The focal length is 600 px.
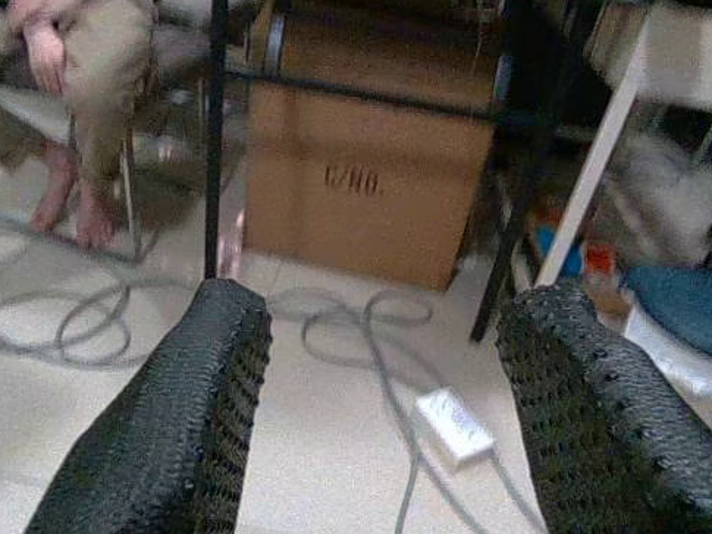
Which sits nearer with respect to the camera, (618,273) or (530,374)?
(530,374)

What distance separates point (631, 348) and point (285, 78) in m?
1.011

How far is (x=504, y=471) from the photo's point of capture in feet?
3.295

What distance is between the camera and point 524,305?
3.83 inches

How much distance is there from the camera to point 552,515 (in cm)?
8.4

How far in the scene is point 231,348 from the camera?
76 mm

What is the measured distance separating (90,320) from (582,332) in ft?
3.820

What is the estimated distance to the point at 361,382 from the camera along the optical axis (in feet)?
3.641

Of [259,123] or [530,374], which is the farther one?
[259,123]

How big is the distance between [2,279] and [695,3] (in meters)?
1.280

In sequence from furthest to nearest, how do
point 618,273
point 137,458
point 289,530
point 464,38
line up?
point 618,273
point 464,38
point 289,530
point 137,458

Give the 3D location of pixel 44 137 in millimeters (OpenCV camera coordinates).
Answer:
(-643, -268, 1206)

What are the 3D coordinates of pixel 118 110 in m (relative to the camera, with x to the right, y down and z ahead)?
(-0.420, -0.276, 1.033)

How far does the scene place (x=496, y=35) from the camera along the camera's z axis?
1.040 metres

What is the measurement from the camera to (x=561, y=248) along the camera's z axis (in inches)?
42.97

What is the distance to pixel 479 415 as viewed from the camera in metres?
1.086
